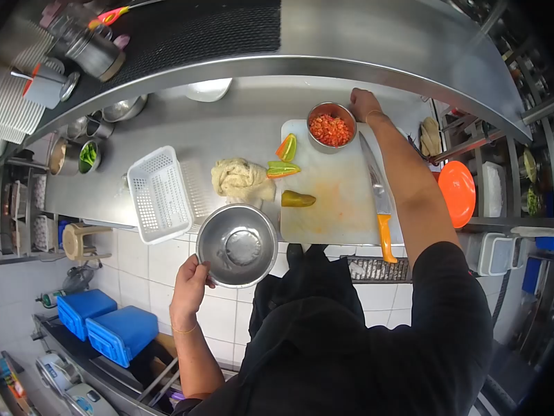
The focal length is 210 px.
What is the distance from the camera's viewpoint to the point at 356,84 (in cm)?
57.8

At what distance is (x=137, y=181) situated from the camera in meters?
0.581

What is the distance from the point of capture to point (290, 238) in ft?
1.881

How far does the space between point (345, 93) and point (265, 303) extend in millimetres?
722

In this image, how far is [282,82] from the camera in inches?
23.03

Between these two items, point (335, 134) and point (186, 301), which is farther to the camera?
point (335, 134)

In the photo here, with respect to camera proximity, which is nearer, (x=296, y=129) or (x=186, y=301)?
(x=186, y=301)

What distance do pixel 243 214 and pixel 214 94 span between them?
1.374 feet

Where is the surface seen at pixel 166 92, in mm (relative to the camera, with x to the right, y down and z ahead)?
(-381, -419, 603)

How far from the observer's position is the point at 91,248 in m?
1.546

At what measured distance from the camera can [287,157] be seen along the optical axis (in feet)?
1.848

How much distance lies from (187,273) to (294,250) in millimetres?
1094

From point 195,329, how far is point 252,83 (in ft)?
2.278

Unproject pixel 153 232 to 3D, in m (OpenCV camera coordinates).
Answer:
(-0.387, 0.078, 0.590)

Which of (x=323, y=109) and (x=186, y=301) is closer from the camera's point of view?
(x=186, y=301)

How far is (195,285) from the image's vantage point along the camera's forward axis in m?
0.362

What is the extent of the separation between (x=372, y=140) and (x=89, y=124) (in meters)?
1.091

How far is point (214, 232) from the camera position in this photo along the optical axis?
1.485 ft

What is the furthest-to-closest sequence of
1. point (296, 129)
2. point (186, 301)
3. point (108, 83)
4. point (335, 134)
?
point (296, 129), point (335, 134), point (186, 301), point (108, 83)

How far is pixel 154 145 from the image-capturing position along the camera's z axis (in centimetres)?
65.4

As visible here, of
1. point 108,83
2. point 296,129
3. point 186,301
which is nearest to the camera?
point 108,83

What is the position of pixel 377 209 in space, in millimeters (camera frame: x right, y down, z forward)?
(275, 4, 536)

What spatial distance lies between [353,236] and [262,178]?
29.4 centimetres
